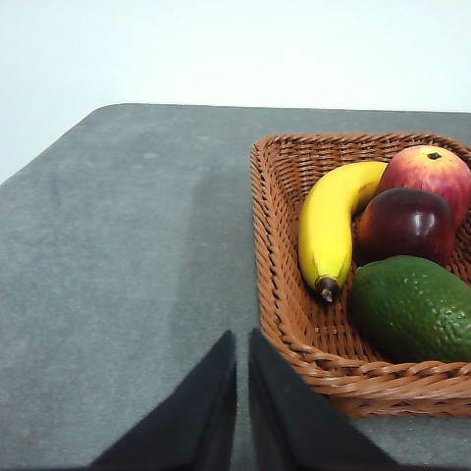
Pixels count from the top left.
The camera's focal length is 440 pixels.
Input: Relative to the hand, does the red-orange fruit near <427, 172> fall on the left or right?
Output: right
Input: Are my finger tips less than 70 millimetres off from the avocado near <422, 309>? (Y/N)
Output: N
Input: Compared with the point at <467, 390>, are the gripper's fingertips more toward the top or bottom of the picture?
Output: top
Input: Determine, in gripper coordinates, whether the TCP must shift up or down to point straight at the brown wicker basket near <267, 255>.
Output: down
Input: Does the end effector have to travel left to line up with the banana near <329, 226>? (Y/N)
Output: N
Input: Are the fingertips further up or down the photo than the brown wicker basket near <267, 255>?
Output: down
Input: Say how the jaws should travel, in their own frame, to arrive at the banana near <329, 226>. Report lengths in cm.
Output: right 5.9 centimetres, down 3.1 centimetres, forward 18.7 centimetres
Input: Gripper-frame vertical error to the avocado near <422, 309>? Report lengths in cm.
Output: down 4.4 centimetres
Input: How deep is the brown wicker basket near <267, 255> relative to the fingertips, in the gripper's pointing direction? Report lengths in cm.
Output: 13.3 centimetres
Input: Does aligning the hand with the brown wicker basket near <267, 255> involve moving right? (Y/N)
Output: Y
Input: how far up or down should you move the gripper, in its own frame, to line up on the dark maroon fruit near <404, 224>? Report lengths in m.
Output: down 0.023 metres
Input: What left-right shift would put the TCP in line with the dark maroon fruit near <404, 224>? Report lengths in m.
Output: right 0.104 metres
